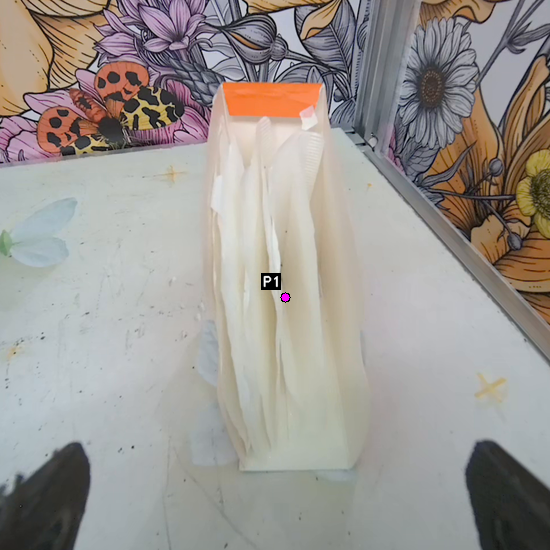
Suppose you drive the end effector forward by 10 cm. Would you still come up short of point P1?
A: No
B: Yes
A
